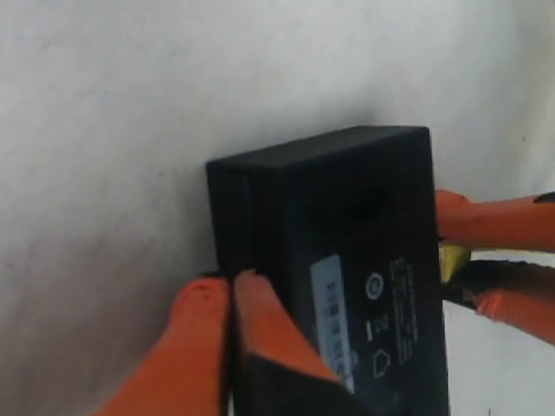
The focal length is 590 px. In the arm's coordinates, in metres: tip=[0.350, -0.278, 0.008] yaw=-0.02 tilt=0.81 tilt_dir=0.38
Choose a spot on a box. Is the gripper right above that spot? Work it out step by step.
Box: at (337, 221)
Spot straight below the gripper: (199, 303)
Gap right in the image ≈ 0.018 m
Gap up in the image ≈ 0.018 m
Image right, in the arm's axes = (cos(yaw), sin(yaw)) = (cos(-0.02), sin(-0.02)) = (1.000, -0.020)
Image up, in the arm's axes = (-sin(yaw), cos(yaw)) = (0.020, 1.000)
Move = gap right × image right + gap up × image up = 0.018 × (1.000, -0.020) + 0.018 × (0.020, 1.000) = (0.018, 0.018) m
Target = tip + move = (0.350, -0.278) + (0.018, 0.018) = (0.368, -0.260) m
Length of the move = √(0.018² + 0.018²) = 0.025 m
Lined up (within 0.02 m)? 0.025 ≥ 0.02, so no
